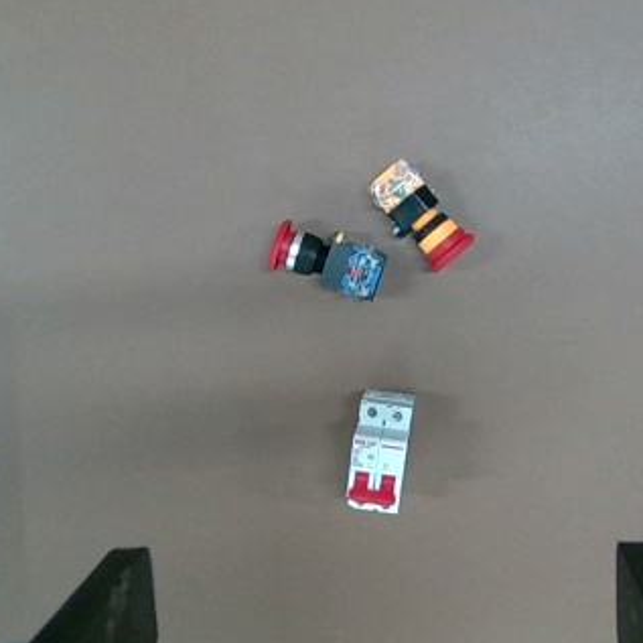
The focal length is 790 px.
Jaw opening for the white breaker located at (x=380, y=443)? 3 centimeters
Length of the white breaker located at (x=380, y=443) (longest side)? 8 centimeters
